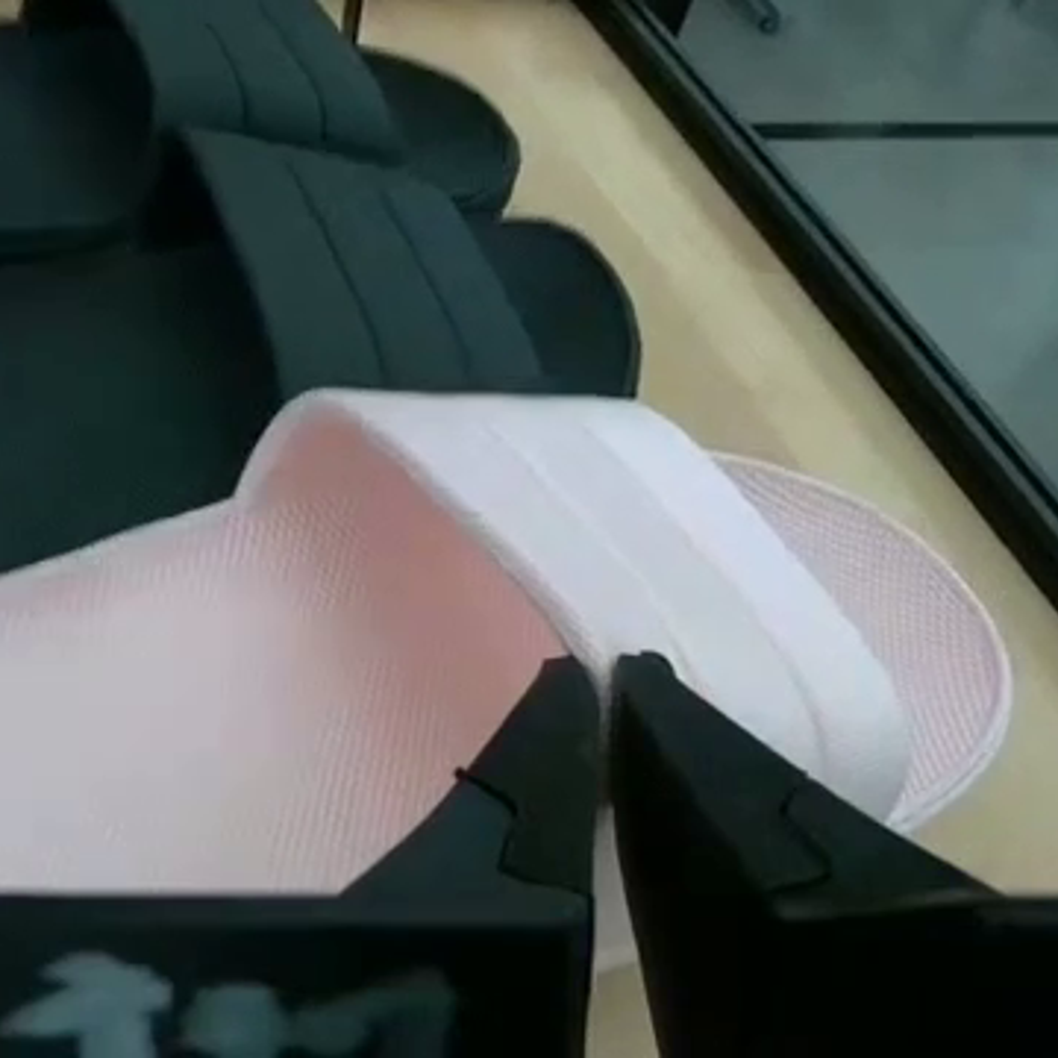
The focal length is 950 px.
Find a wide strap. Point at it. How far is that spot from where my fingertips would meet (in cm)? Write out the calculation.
Where the fingertips would meet: at (598, 696), depth ~ 10.9 cm
Wide strap: at (571, 480), depth ~ 14.8 cm
Forward = object depth - fingertip depth = 14.8 - 10.9 = 3.9 cm
Right of the fingertips ~ 0.0 cm
Down from the fingertips ~ -2.7 cm
Total distance = sqrt(forward**2 + right**2 + down**2) = sqrt(3.9**2 + 0.0**2 + (-2.7)**2) = 4.7 cm
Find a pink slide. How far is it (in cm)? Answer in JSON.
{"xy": [180, 715], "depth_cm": 15.7}
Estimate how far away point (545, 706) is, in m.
0.089
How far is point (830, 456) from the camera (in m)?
0.358
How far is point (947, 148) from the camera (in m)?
2.455
